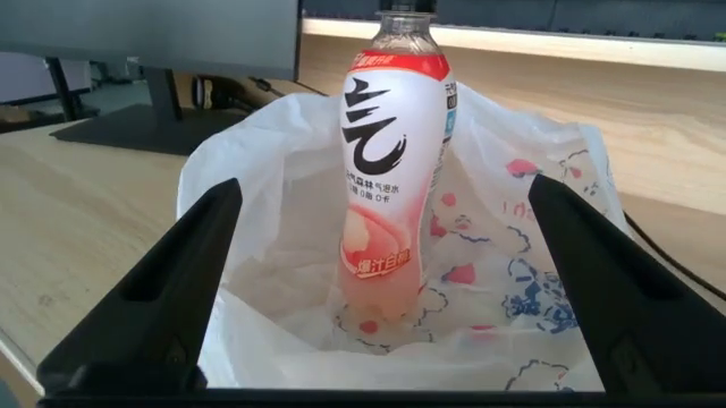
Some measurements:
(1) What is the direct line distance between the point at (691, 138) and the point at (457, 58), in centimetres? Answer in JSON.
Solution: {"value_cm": 30.7}
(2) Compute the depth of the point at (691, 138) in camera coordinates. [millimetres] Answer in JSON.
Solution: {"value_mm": 444}
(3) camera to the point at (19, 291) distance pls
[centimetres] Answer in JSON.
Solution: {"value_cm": 29.4}
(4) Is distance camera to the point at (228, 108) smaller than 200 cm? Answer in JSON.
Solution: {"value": true}
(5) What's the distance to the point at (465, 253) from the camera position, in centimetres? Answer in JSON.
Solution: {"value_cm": 32.6}
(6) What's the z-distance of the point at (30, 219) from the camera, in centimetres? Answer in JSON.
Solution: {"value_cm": 38.7}
